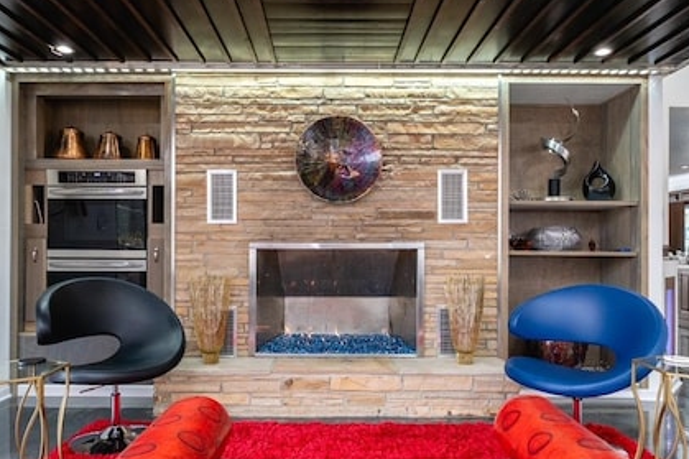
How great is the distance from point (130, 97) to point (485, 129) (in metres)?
2.79

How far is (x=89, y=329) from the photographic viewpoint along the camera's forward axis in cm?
300

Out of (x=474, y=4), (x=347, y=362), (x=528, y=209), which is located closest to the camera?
(x=474, y=4)

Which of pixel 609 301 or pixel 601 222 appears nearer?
pixel 609 301

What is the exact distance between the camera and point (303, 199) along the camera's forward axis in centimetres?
393

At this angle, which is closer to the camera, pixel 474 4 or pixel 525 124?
pixel 474 4

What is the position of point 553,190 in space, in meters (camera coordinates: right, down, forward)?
(1.63, -0.30, 4.20)

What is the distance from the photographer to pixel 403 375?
11.4 ft

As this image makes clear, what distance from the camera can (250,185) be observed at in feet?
12.8

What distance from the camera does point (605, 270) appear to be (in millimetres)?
4361

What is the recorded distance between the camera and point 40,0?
9.20 ft

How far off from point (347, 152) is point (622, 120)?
7.15 feet

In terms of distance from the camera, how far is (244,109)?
3938 mm

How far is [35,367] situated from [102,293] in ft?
3.72

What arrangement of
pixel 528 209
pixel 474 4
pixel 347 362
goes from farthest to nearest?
pixel 528 209 > pixel 347 362 > pixel 474 4

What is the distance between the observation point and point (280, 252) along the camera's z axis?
13.3 ft

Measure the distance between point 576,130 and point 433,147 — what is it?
1.37 metres

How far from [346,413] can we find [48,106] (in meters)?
3.29

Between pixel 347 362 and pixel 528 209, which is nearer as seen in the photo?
pixel 347 362

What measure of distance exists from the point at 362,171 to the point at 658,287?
2.34 m

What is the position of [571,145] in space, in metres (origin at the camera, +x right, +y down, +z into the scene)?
(1.88, -0.69, 4.48)

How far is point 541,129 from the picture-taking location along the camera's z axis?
4.49m

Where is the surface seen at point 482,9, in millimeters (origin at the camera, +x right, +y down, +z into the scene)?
(756, -1210, 2983)
